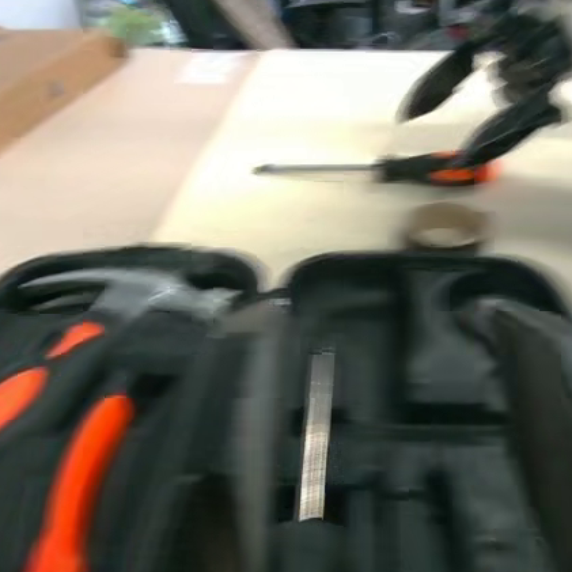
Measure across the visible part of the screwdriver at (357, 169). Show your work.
Real size: about 18.2 cm
Endpoints: (254, 169), (495, 169)
Size in the image = 495 - 254 = 241 px
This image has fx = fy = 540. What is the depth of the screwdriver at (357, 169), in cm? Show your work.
Distance = focal length * real size / size in the image = 540 * 18.2 / 241 = 40.8 cm
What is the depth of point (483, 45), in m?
0.364
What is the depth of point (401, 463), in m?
0.194
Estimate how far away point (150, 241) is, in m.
0.342
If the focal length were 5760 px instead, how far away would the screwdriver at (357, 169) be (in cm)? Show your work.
Distance = focal length * real size / size in the image = 5760 * 18.2 / 241 = 435.0 cm
